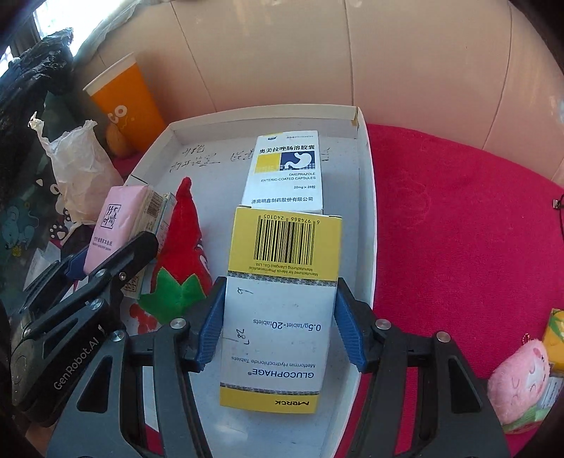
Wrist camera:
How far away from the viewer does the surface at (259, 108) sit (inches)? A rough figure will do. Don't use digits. Nine inches
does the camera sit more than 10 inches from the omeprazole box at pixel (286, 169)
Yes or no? No
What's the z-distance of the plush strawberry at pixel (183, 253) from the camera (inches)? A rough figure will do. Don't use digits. Six inches
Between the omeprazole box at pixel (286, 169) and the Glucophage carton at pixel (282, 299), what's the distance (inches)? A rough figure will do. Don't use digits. Three inches
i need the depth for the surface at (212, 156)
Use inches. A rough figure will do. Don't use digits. Ten inches
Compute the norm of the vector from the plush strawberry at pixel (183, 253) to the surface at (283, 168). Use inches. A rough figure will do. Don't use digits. Four inches
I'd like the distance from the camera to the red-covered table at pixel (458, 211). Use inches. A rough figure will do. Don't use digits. Six inches
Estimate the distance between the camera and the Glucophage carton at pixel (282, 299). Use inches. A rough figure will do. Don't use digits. Four inches
